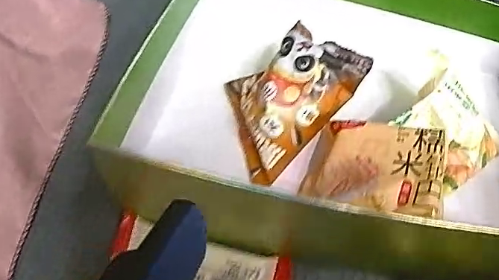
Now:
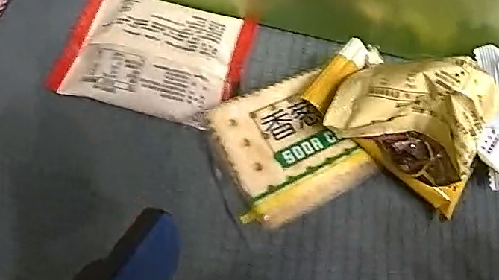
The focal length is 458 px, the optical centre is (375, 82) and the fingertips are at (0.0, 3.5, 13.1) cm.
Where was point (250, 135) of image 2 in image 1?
out of view
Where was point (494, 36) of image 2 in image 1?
out of view
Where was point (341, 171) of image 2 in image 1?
out of view
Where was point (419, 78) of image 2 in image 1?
out of view
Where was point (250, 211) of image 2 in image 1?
out of view
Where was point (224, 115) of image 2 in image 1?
out of view
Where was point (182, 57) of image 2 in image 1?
out of view
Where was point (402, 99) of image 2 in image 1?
out of view
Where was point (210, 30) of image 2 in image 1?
[245, 278]
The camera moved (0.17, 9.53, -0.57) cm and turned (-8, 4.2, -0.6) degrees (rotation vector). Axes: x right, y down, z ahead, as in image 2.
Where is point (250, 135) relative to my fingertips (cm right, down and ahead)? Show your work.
Same point in image 1: out of view, so can't triangulate
Depth by eye ≈ 18.9 cm
Right of the camera ≈ -5.3 cm
Down from the camera ≈ 2.3 cm
From the fingertips = (right, down, depth) - fingertips = (-5.3, 2.3, 18.9) - (0.0, 3.5, 13.1) = (-5.3, -1.2, 5.8) cm
Is that point where the fingertips would close? no
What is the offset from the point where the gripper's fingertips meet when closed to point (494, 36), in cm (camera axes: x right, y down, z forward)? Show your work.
Same point in image 1: out of view, so can't triangulate
Depth by eye ≈ 25.0 cm
Right of the camera ≈ 6.7 cm
Down from the camera ≈ -2.6 cm
From the fingertips = (right, down, depth) - fingertips = (6.7, -2.6, 25.0) - (0.0, 3.5, 13.1) = (6.7, -6.1, 11.9) cm
Is that point where the fingertips would close? no
